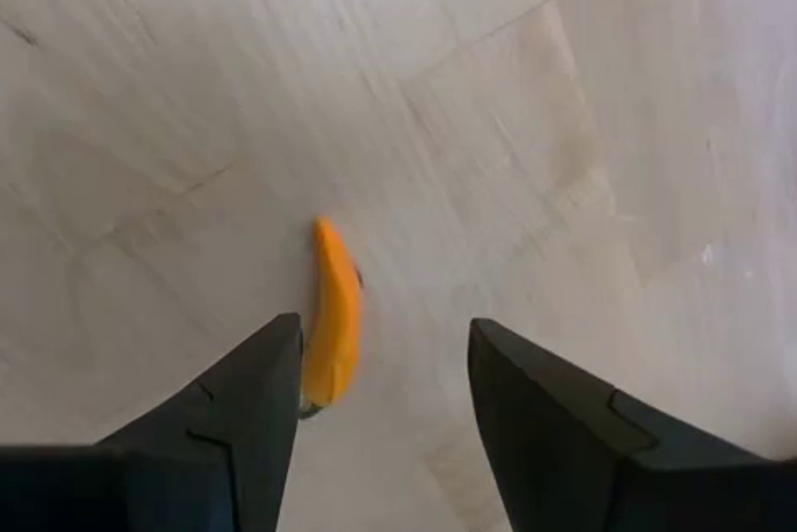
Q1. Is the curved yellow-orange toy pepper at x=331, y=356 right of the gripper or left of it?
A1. Left, I think.

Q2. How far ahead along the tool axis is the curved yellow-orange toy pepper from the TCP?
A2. Approximately 3.5 cm.

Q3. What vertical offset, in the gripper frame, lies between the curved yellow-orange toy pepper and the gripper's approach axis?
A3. Estimate: 2.7 cm down.

